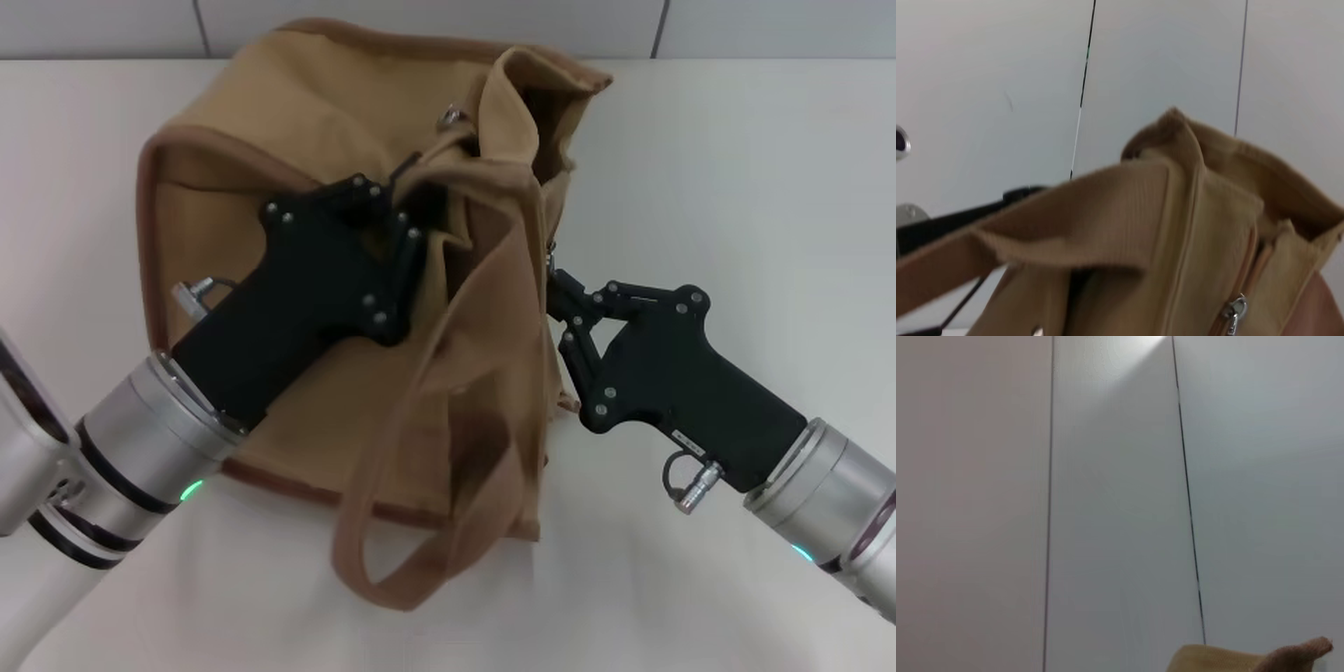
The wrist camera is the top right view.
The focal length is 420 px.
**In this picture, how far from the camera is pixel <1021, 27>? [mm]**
approximately 843 mm

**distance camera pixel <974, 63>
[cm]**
approximately 78.1 cm

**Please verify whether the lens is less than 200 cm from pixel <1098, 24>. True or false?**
true

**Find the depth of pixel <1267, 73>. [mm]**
approximately 636 mm

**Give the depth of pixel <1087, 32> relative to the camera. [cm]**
approximately 95.2 cm

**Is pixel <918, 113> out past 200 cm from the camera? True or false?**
false

